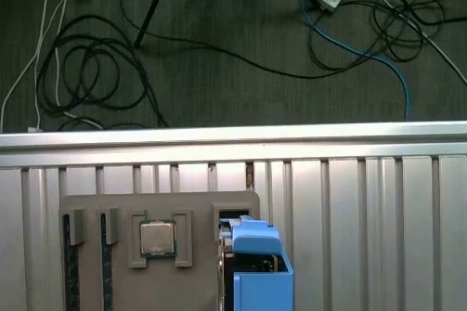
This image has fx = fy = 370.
Say right or left: which way should the small square chip move to be centred horizontally in this photo? Right.
Is the width of the small square chip over 1.4 cm? Yes or no? Yes.
Measured from the camera's view, what's the offset of the small square chip near (157, 234) from the grey holder block near (182, 215) in left/right, up/down and forward/back? Left by 2.5 cm; down by 1.9 cm; back by 0.5 cm.
